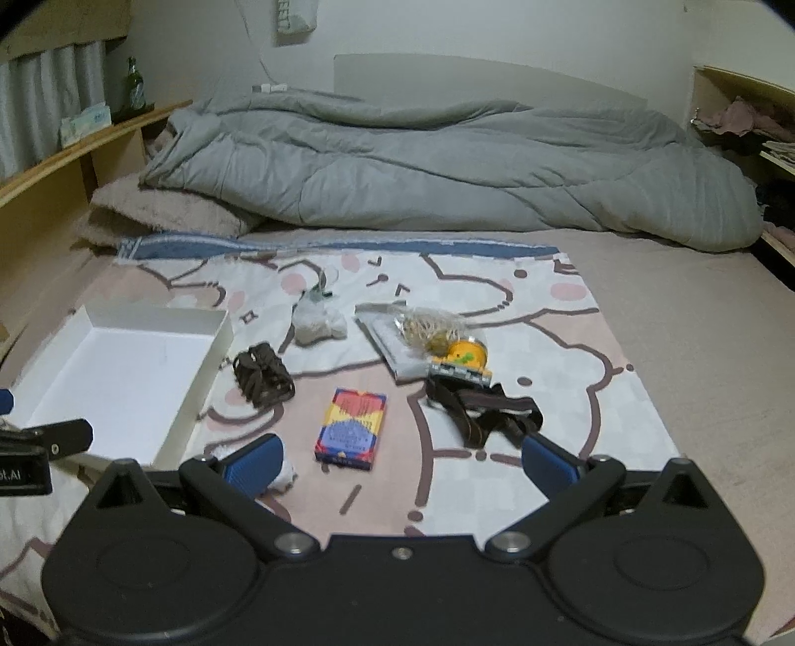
What's the colourful box at [349, 434]'s width (mm)? Roughly is fine. Leave out the unit.
60
